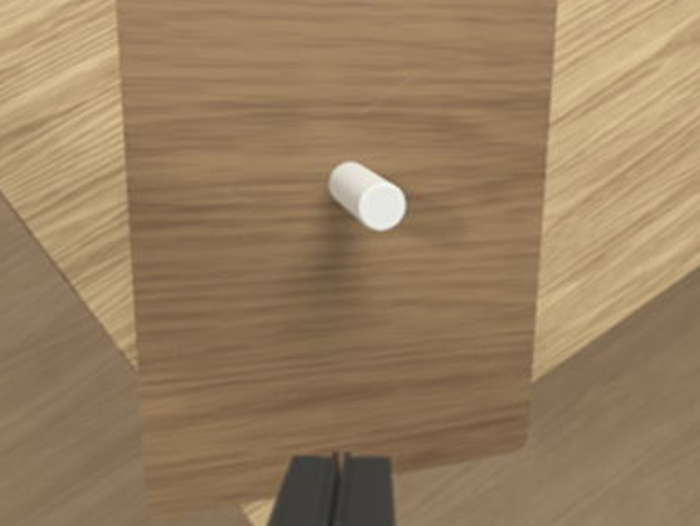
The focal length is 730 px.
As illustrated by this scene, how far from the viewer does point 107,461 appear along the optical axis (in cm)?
128.1

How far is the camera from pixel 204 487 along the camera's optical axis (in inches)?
18.63

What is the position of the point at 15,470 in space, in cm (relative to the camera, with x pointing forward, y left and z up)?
(124.3, 53.0, -32.7)

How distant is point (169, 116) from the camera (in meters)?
0.401

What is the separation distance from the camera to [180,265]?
0.427m

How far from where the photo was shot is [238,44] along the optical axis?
1.307ft

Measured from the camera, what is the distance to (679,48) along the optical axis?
1.557 ft

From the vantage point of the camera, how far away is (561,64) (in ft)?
1.493

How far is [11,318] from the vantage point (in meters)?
1.169

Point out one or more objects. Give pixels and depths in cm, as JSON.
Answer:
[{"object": "cylinder", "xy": [367, 196], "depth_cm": 37.5}]

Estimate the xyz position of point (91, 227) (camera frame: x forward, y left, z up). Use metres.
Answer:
(0.410, 0.140, 0.020)

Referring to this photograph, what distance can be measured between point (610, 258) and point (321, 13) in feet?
0.868
